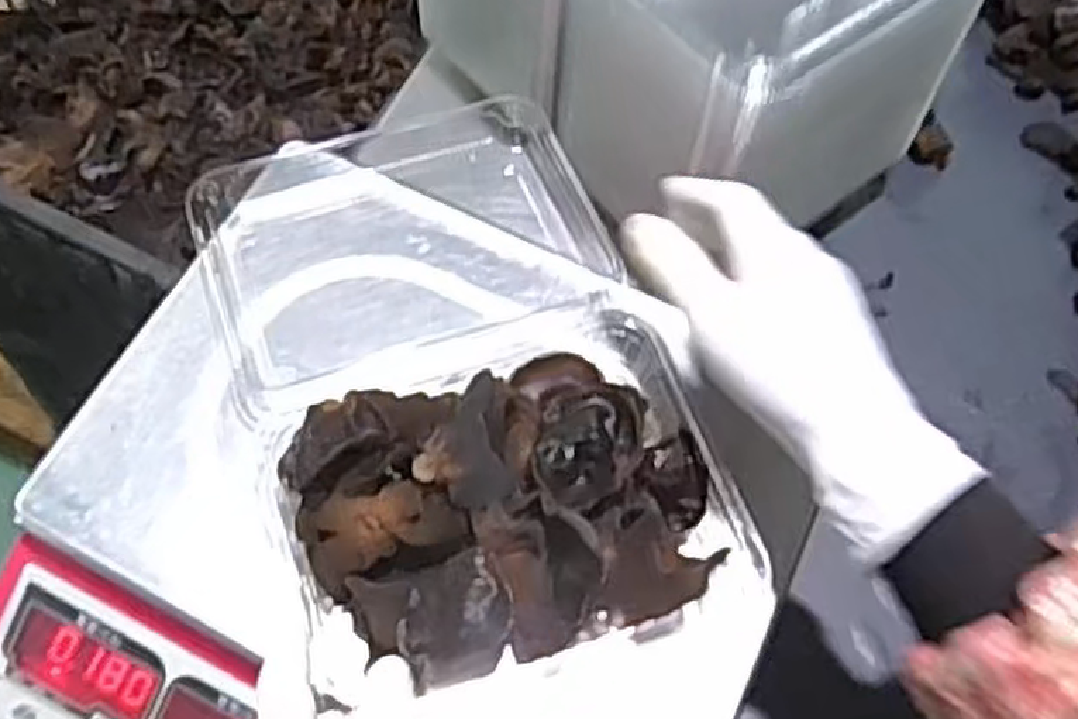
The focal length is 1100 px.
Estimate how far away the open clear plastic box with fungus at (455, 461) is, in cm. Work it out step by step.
Edges: (369, 132), (557, 657)
Physical span ≈ 23.1 cm
Span in pixels = √((557 − 369)² + (657 − 132)²) = 558 px
Depth = focal length × physical span ÷ span in pixels = 1100 × 23.1 ÷ 558 = 45.5 cm
